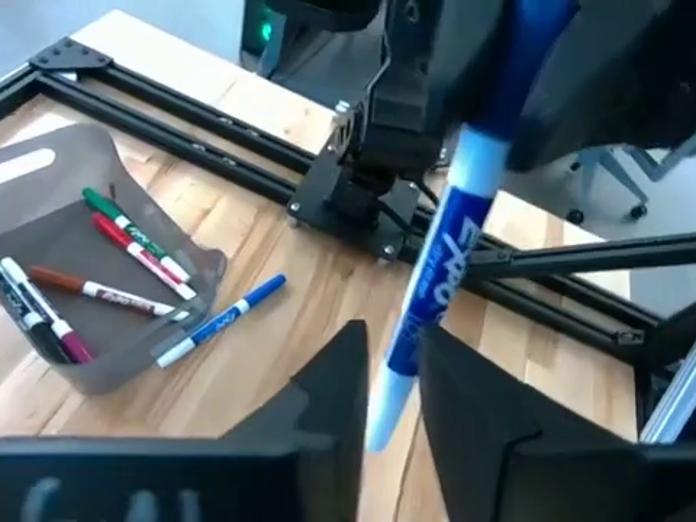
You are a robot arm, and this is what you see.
To drag the red marker located at (118, 237) away from the centre of the photo, which way should it be pulled, right or left?

left

With a horizontal ruler's zero at the left edge of the photo, which has the smaller reading, the blue marker located at (492, 123) or the red marker located at (118, 237)?

the red marker

For someone facing the camera, would it be right to tell them the pink marker located at (73, 345) is on their right compared to the blue marker located at (492, 123)?

yes

Someone ordered these by distance from the lens, farthest first: the blue marker located at (492, 123), then the red marker located at (118, 237). Is that wrong or correct?

wrong

Suppose scene points in front of the lens get negative z values. Which object's z is the minimum of the two, the blue marker located at (492, 123) or the red marker located at (118, 237)?

the red marker

